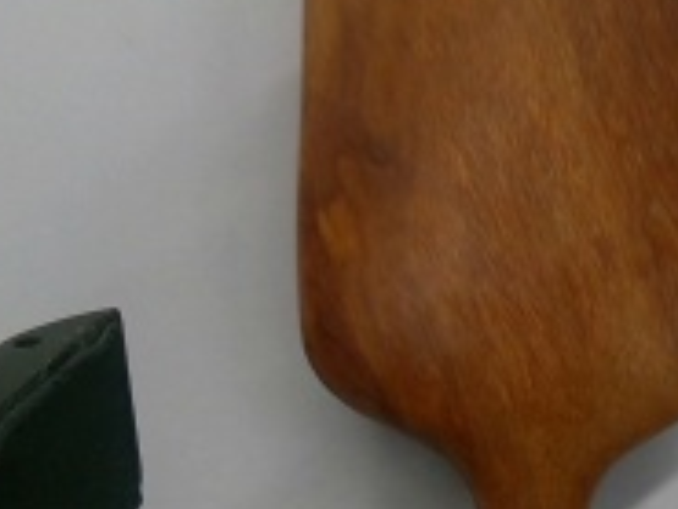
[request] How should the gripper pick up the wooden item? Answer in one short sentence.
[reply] Grip it by the narrow neck with gentle, even pressure, since the polished wood may be slippery.
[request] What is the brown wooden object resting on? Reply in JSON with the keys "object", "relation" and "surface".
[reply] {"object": "brown wooden object", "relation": "on", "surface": "plain pale grey-white surface"}
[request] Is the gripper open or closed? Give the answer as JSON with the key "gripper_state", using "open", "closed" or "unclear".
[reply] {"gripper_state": "unclear"}
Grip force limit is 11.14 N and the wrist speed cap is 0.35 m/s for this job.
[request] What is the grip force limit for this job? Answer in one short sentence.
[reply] The grip force limit is 11.14 N.
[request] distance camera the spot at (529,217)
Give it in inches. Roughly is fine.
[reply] approx. 5 inches
